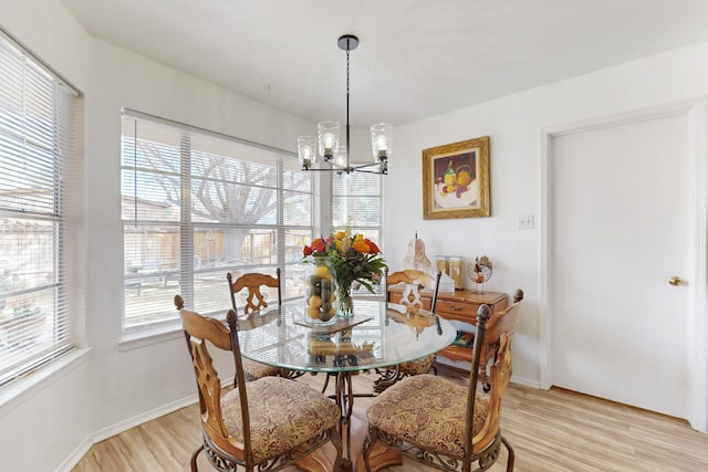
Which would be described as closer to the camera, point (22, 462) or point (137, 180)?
point (22, 462)

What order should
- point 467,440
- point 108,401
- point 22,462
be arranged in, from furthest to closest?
1. point 108,401
2. point 22,462
3. point 467,440

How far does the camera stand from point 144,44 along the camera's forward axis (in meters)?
2.10

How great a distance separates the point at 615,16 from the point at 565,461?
8.39 ft

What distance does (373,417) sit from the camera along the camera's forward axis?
1.45m

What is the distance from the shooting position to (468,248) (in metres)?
3.13

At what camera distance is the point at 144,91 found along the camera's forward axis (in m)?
2.25

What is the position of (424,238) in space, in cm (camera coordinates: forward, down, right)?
(342, 2, 75)

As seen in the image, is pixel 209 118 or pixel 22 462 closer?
pixel 22 462

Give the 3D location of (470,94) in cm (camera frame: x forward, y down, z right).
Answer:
(285, -126, 104)

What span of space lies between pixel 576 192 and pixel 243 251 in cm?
291

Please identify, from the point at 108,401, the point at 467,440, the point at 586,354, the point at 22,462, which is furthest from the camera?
the point at 586,354

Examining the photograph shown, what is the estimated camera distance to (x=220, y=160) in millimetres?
2768

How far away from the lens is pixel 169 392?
236cm

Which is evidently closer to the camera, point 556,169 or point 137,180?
point 137,180

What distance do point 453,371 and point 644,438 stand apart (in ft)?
4.46

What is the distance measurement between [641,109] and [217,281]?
352 centimetres

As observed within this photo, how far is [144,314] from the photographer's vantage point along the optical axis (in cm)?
233

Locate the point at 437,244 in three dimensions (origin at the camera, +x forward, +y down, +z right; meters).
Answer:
(3.32, 0.09, 0.87)

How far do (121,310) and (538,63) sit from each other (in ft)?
11.2

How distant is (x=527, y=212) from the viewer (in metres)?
2.79

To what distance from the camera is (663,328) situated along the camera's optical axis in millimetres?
2311

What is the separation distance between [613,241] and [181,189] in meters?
3.40
